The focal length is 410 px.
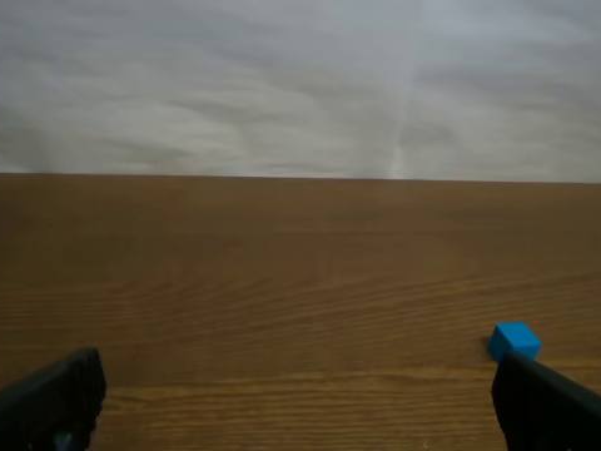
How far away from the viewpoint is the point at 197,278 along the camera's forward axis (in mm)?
406

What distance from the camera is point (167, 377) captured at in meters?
0.300

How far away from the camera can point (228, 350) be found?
0.329m

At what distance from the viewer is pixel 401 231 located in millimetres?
526

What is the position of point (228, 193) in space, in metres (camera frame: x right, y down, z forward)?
(-0.103, -0.046, 0.583)

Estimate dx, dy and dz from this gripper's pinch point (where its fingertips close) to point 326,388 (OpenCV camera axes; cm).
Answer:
(2.1, 8.7, 20.8)

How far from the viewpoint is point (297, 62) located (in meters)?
0.564

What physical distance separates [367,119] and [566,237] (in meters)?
0.321

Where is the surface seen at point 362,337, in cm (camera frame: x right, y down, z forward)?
(5.4, 9.8, 35.5)

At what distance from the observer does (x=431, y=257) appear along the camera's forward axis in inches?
18.79

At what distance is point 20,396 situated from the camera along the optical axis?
0.072 meters

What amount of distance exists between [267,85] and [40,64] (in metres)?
0.294

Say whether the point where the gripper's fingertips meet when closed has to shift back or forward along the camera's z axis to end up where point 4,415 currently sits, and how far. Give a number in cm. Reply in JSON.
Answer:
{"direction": "back", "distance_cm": 2.9}

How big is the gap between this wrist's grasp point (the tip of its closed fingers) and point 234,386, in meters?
0.225

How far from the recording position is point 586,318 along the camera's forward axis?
40.2 cm

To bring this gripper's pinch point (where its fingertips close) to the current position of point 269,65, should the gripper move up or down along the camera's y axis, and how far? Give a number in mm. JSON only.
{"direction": "up", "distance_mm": 257}

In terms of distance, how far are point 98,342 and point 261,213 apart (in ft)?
0.868

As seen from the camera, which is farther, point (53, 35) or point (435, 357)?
point (53, 35)

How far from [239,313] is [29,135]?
426 millimetres

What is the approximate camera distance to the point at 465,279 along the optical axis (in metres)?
0.444

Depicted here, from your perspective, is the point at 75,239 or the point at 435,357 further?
the point at 75,239

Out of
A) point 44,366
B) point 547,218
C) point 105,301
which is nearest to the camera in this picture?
point 44,366

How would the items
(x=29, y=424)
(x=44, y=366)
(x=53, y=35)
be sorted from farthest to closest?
(x=53, y=35) > (x=44, y=366) > (x=29, y=424)

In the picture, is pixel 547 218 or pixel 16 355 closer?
pixel 16 355

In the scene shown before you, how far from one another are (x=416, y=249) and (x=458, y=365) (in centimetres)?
17.8

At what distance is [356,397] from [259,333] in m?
0.097

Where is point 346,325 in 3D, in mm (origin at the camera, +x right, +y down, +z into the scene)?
(41, 90, 367)
